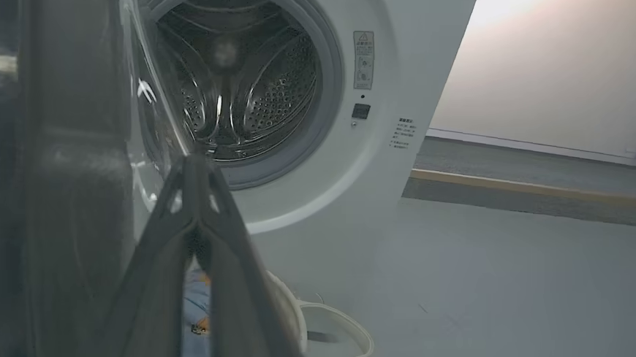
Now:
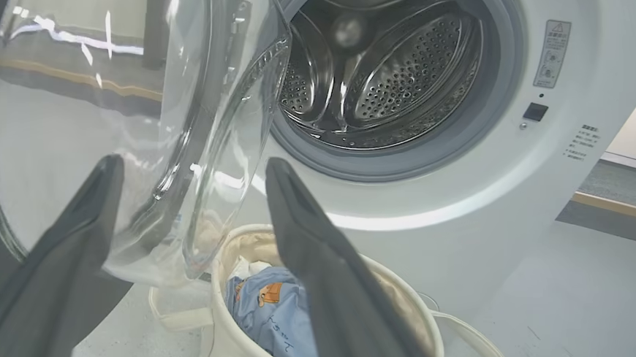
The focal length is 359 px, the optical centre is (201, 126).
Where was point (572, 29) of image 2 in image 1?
[374, 37]
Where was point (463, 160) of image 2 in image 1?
[313, 160]
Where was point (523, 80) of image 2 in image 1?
[345, 85]
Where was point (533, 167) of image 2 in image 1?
[369, 158]
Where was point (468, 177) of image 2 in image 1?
[321, 173]
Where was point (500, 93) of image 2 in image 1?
[329, 97]
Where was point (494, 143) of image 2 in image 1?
[335, 141]
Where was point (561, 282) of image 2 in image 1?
[448, 257]
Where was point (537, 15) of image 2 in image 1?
[344, 28]
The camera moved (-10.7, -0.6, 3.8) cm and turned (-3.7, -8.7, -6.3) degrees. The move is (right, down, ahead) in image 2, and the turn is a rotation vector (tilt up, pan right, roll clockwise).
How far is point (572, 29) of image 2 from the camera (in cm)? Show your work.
In image 1: (374, 37)
Lens distortion: too large to triangulate
Depth ≈ 37.3 cm
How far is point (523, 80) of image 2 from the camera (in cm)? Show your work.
In image 1: (345, 85)
Lens distortion: too large to triangulate
Depth ≈ 40.8 cm
